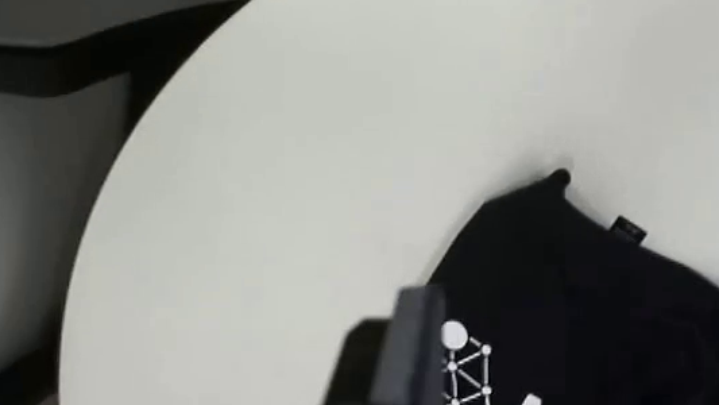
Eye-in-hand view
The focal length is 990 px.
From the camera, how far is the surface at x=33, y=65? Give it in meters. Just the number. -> 0.656
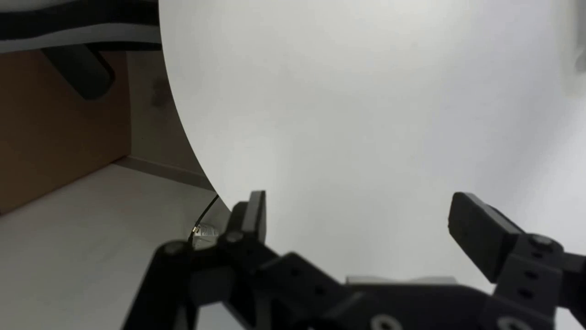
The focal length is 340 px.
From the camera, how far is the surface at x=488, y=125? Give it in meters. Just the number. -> 0.441
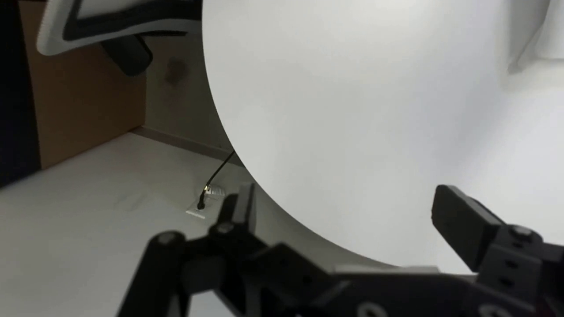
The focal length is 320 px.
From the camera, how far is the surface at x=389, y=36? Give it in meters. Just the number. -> 0.552
